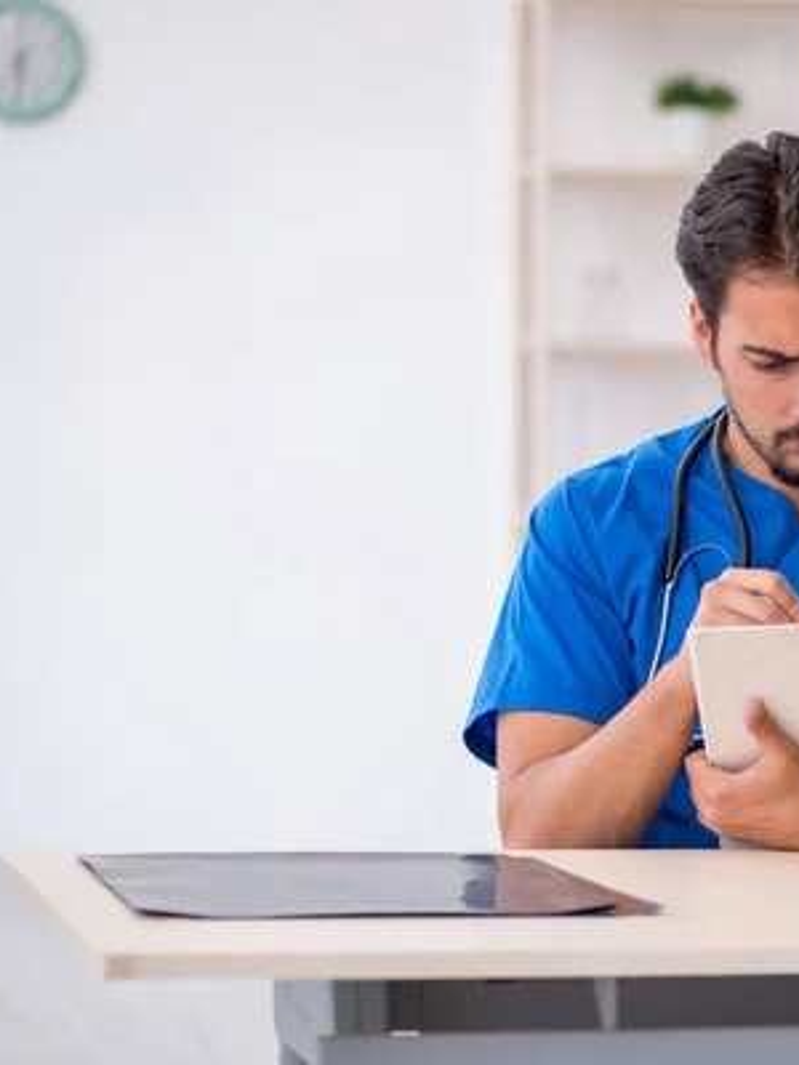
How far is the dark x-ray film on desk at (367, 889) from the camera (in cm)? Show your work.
Edge pixels: (103, 885), (603, 885)
Actual size ≈ 34.0 cm
Size in the image = 603 − 103 = 500 px
Focal length ≈ 2200 px
Distance = focal length × actual size / size in the image = 2200 × 34.0 / 500 = 149.6 cm
